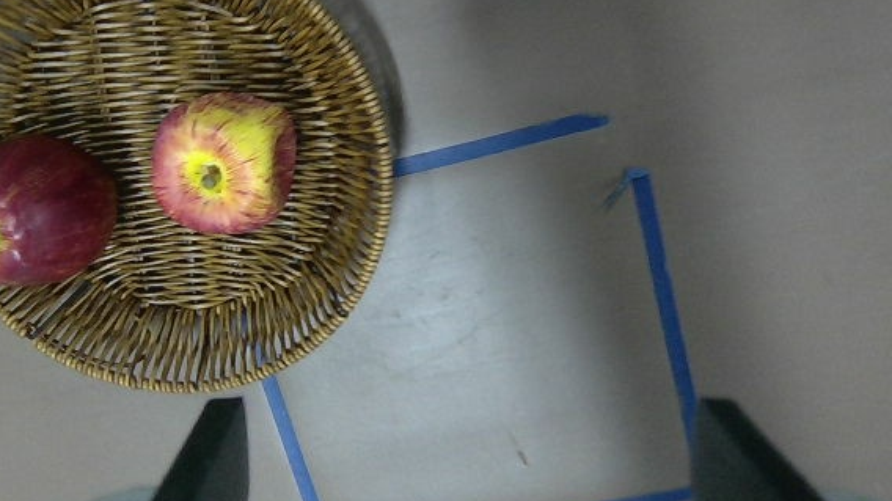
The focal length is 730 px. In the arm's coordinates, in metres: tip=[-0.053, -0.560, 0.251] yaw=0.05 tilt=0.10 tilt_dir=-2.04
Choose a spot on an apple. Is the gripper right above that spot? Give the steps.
Apple: at (223, 149)
Going straight down, the gripper lands at: (457, 117)
Gap right in the image: about -0.104 m
Gap up in the image: about 0.002 m
Image right, in the arm's axes = (cos(yaw), sin(yaw)) = (cos(0.05), sin(0.05)) = (0.999, 0.050)
Image up, in the arm's axes = (-sin(yaw), cos(yaw)) = (-0.050, 0.999)
Move = gap right * image right + gap up * image up = -0.104 * (0.999, 0.050) + 0.002 * (-0.050, 0.999) = (-0.104, -0.003) m
Goal = tip + move = (-0.053, -0.560) + (-0.104, -0.003) = (-0.157, -0.563) m
Length of the move = sqrt((-0.104)^2 + (-0.003)^2) = 0.104 m
Lined up (within 0.02 m)? 0.104 >= 0.02, so no
